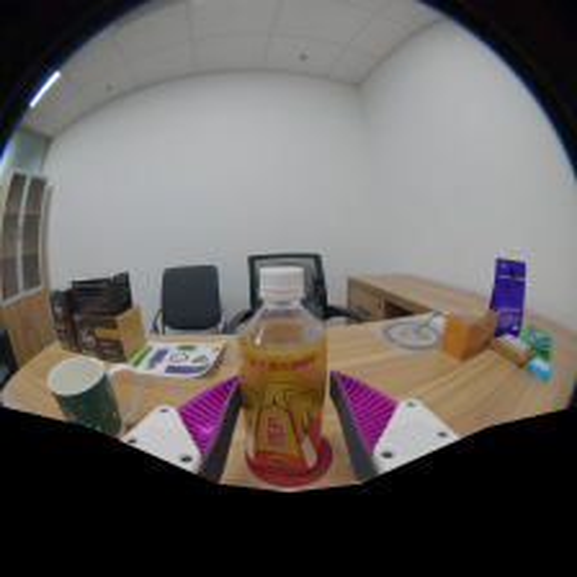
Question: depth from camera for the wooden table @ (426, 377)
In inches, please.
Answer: 11.4 in

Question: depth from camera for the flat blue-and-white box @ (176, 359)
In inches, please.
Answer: 14.4 in

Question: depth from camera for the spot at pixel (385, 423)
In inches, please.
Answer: 3.2 in

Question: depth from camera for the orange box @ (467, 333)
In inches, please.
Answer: 11.6 in

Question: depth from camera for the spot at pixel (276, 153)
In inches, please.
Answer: 54.7 in

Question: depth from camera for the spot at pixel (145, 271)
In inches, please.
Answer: 52.6 in

